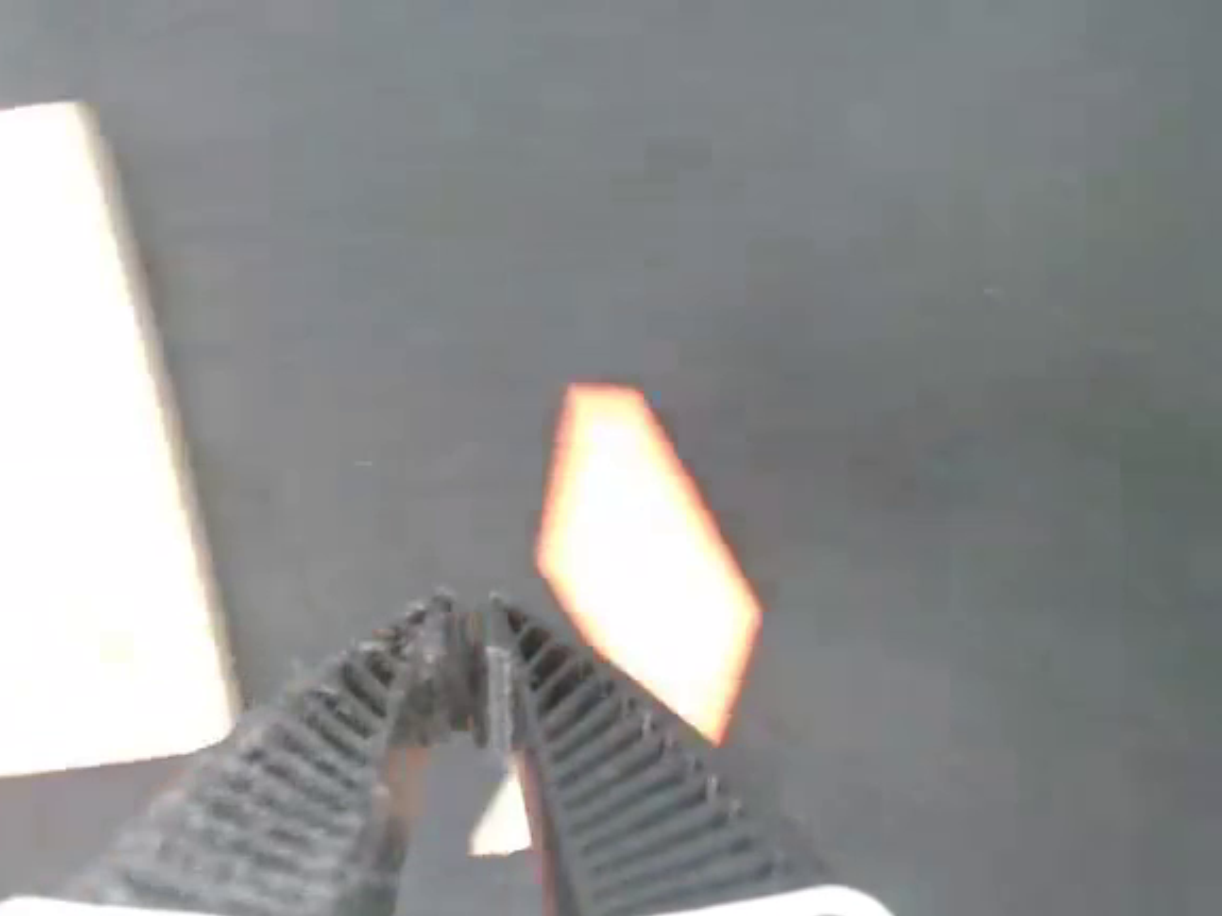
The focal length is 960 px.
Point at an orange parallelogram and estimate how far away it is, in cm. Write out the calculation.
Position in the image: (647, 557)
Opposite edges: (559, 427), (730, 718)
Apparent size = sqrt((730 - 559)^2 + (718 - 427)^2) = 338 px
Real size: about 6.9 cm
Depth = focal length * real size / apparent size = 960 * 6.9 / 338 = 19.6 cm
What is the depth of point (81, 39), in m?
0.178
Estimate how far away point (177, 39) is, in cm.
17.8
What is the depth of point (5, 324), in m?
0.184
